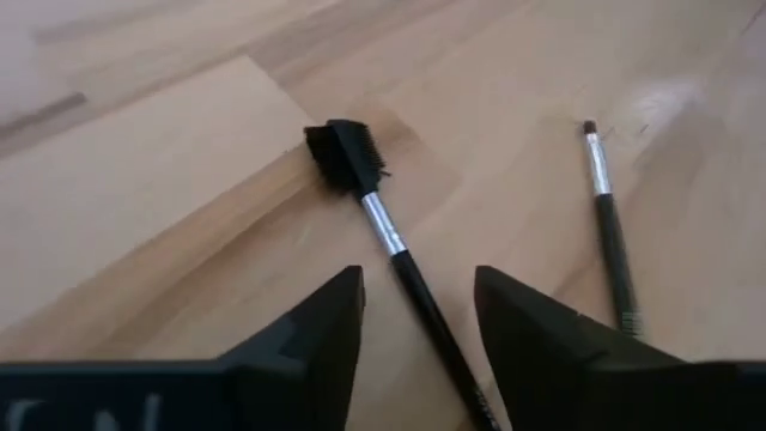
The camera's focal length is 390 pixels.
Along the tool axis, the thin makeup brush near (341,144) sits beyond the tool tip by 0.023 m.
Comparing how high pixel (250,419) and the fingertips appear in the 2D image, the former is lower.
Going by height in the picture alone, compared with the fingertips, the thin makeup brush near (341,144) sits higher.
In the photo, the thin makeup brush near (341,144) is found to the left of the gripper.
